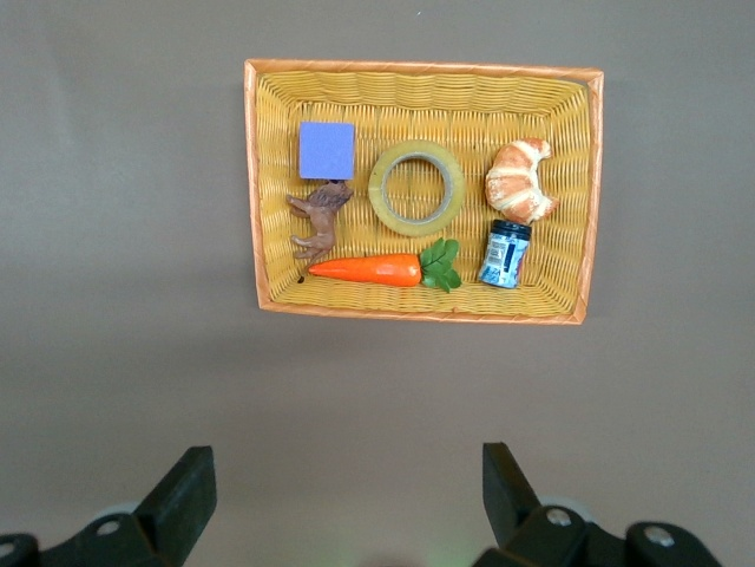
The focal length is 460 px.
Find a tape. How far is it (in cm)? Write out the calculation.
Pixel: (426, 150)
Opposite edges: (395, 145), (438, 230)
Size in pixels = √((438 − 395)² + (230 − 145)²) = 95 px
True size ≈ 11.4 cm
Depth = focal length × true size ÷ size in pixels = 460 × 11.4 ÷ 95 = 55.2 cm
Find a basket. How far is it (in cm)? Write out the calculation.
Pixel: (473, 109)
Opposite edges: (251, 186), (598, 197)
Size in pixels = √((598 − 251)² + (197 − 186)²) = 347 px
True size ≈ 39.6 cm
Depth = focal length × true size ÷ size in pixels = 460 × 39.6 ÷ 347 = 52.5 cm
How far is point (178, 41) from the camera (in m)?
0.553
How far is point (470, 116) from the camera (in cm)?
55.9
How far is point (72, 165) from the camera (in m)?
0.585
